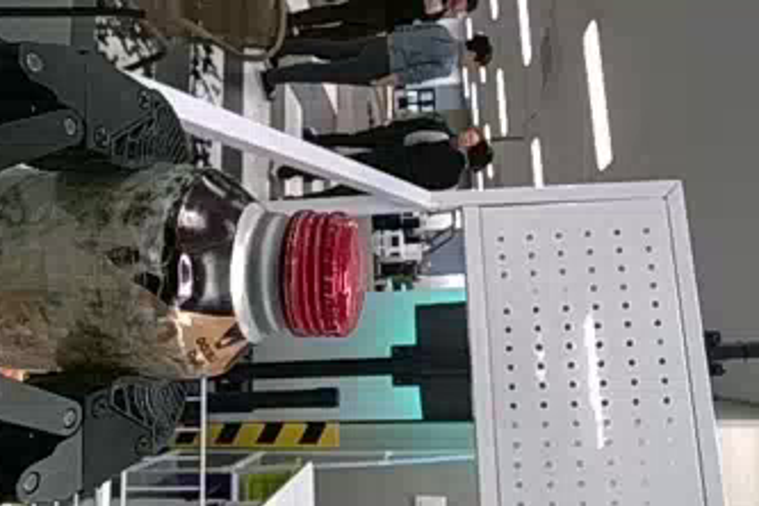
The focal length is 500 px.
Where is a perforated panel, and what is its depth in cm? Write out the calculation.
Position in the image: (589, 445)
Edges: (472, 381), (706, 363)
Apparent size = √((706 - 472)² + (381 - 363)²) = 235 px
Physical size ≈ 19.1 cm
Depth = focal length × physical size / apparent size = 500 × 19.1 / 235 = 40.6 cm
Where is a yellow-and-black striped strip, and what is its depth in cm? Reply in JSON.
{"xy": [272, 436], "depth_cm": 201.5}
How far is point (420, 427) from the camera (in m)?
2.04
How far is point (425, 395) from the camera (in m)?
1.39
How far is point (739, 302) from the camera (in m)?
2.28
